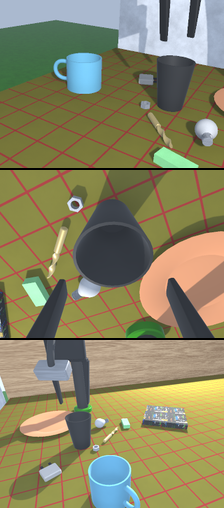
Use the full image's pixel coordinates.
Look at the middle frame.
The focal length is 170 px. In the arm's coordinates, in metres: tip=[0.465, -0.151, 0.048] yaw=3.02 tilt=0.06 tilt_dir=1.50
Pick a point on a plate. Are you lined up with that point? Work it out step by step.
Plate: at (200, 278)
Spot straight below the gripper: (113, 214)
Gap right in the image ≈ 0.160 m
Gap up in the image ≈ -0.129 m
Image right, in the arm's axes = (cos(yaw), sin(yaw)) = (cos(3.02), sin(3.02)) = (-0.993, 0.121)
Image up, in the arm's axes = (-sin(yaw), cos(yaw)) = (-0.121, -0.993)
Move = gap right · image right + gap up · image up = 0.160 · (-0.993, 0.121) + (-0.129) · (-0.121, -0.993) = (-0.143, 0.147) m
New position = tip + move = (0.465, -0.151) + (-0.143, 0.147) = (0.322, -0.004) m
Length of the move = √((-0.143)² + 0.147²) = 0.205 m
Lined up (within 0.02 m)? 0.205 ≥ 0.02, so no
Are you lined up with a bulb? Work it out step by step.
Bulb: at (86, 290)
Spot straight below the gripper: (113, 214)
Gap right in the image ≈ -0.048 m
Gap up in the image ≈ -0.122 m
Image right, in the arm's axes = (cos(yaw), sin(yaw)) = (cos(3.02), sin(3.02)) = (-0.993, 0.121)
Image up, in the arm's axes = (-sin(yaw), cos(yaw)) = (-0.121, -0.993)
Move = gap right · image right + gap up · image up = -0.048 · (-0.993, 0.121) + (-0.122) · (-0.121, -0.993) = (0.062, 0.115) m
New position = tip + move = (0.465, -0.151) + (0.062, 0.115) = (0.527, -0.036) m
Length of the move = √(0.062² + 0.115²) = 0.131 m
Lined up (within 0.02 m)? 0.131 ≥ 0.02, so no
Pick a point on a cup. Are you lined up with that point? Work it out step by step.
Cup: at (112, 247)
Spot straight below the gripper: (113, 214)
Gap right in the image ≈ -0.003 m
Gap up in the image ≈ -0.036 m
Image right, in the arm's axes = (cos(yaw), sin(yaw)) = (cos(3.02), sin(3.02)) = (-0.993, 0.121)
Image up, in the arm's axes = (-sin(yaw), cos(yaw)) = (-0.121, -0.993)
Move = gap right · image right + gap up · image up = -0.003 · (-0.993, 0.121) + (-0.036) · (-0.121, -0.993) = (0.007, 0.035) m
New position = tip + move = (0.465, -0.151) + (0.007, 0.035) = (0.472, -0.116) m
Length of the move = √(0.007² + 0.035²) = 0.036 m
Lined up (within 0.02 m)? 0.036 ≥ 0.02, so no
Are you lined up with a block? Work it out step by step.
Block: at (36, 291)
Spot straight below the gripper: (113, 214)
Gap right in the image ≈ -0.143 m
Gap up in the image ≈ -0.143 m
Image right, in the arm's axes = (cos(yaw), sin(yaw)) = (cos(3.02), sin(3.02)) = (-0.993, 0.121)
Image up, in the arm's axes = (-sin(yaw), cos(yaw)) = (-0.121, -0.993)
Move = gap right · image right + gap up · image up = -0.143 · (-0.993, 0.121) + (-0.143) · (-0.121, -0.993) = (0.159, 0.125) m
New position = tip + move = (0.465, -0.151) + (0.159, 0.125) = (0.624, -0.026) m
Length of the move = √(0.159² + 0.125²) = 0.202 m
Lined up (within 0.02 m)? 0.202 ≥ 0.02, so no
